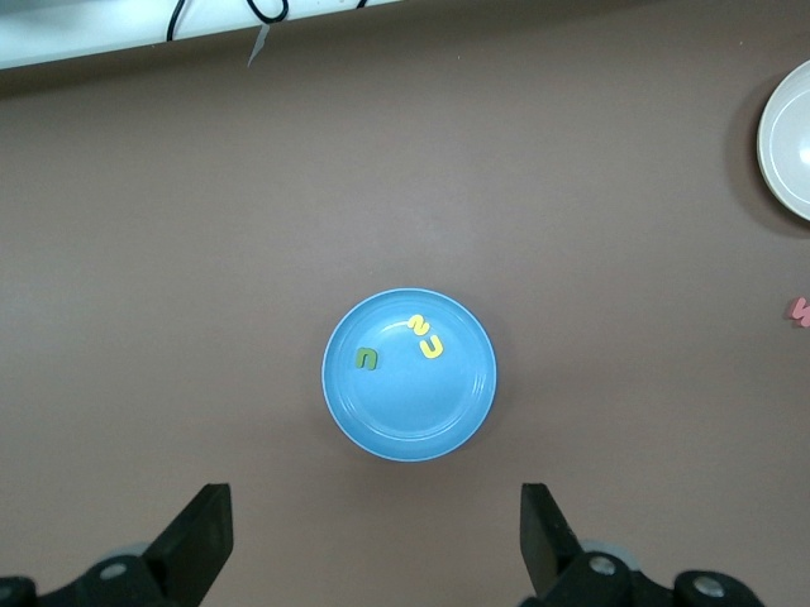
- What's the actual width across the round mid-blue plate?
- Approx. 19.7 centimetres
